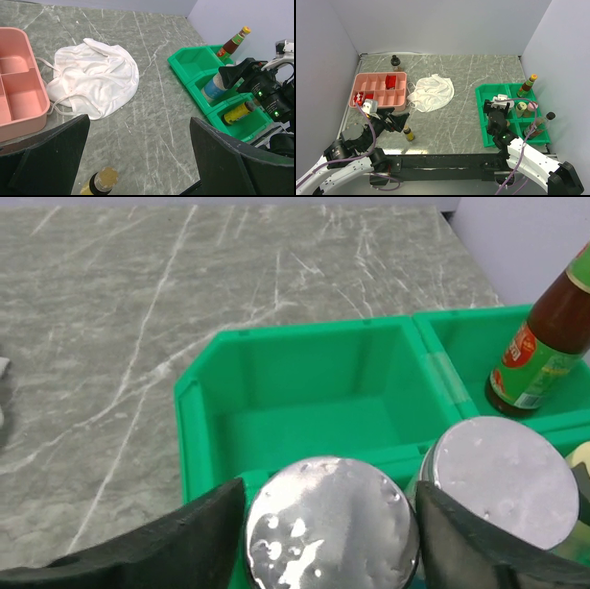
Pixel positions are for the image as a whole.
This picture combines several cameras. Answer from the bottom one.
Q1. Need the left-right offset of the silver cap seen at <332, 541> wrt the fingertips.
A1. Right: 3mm

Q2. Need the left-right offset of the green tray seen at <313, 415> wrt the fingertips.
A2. Left: 20mm

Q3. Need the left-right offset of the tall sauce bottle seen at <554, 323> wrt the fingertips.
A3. Right: 156mm

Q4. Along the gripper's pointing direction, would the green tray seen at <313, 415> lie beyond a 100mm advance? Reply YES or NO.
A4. YES

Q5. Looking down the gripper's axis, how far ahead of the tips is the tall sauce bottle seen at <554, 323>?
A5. 172mm

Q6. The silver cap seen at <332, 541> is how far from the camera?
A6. 119mm

